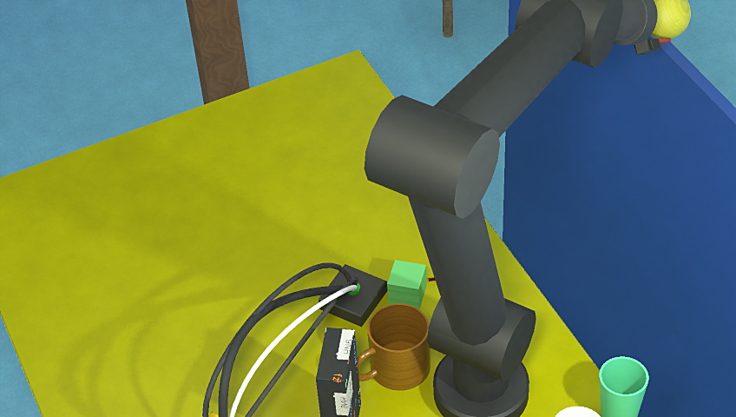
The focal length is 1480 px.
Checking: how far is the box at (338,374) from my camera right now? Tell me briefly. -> 192 cm from the camera.
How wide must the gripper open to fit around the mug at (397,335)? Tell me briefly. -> Maybe 8 cm.
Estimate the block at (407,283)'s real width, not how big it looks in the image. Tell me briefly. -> I'd estimate 6 cm.
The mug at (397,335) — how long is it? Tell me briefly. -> Looks like 12 cm.
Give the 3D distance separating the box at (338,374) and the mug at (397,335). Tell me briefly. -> The distance is about 25 cm.
